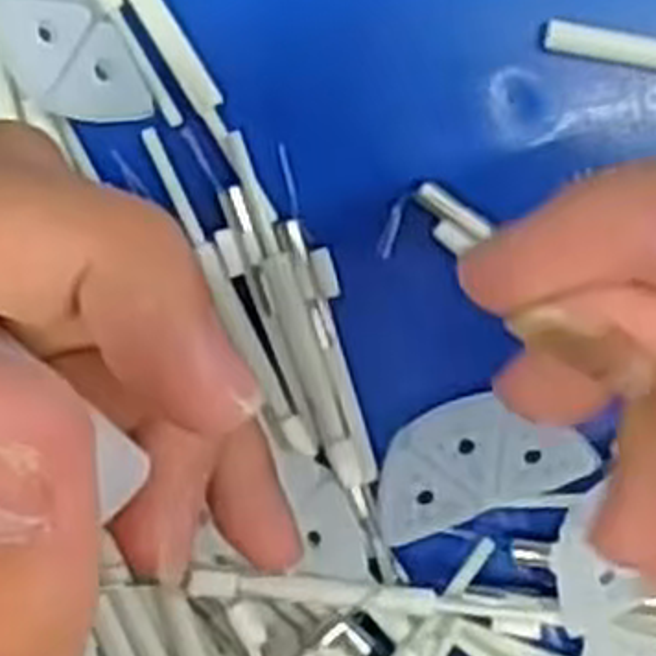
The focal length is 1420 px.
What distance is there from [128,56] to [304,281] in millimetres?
50

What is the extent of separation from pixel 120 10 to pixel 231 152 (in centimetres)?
3.1

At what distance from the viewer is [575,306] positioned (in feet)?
0.56

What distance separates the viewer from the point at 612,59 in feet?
0.82

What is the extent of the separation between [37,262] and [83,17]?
9.9cm

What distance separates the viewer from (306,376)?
25.0cm

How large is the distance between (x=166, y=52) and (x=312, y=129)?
0.03 metres

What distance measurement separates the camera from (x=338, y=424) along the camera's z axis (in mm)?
250

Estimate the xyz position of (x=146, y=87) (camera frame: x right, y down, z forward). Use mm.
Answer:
(-32, -42, 244)

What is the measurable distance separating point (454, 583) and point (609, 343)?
94 millimetres

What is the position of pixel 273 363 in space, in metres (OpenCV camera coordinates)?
(-0.010, 0.006, 0.253)

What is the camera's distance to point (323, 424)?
250mm

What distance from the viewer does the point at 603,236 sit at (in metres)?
0.17

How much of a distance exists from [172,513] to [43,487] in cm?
7.0

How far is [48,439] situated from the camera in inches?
4.71

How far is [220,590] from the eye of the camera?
0.793 ft

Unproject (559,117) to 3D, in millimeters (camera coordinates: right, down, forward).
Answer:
(40, -37, 251)

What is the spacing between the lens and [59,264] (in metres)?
0.15
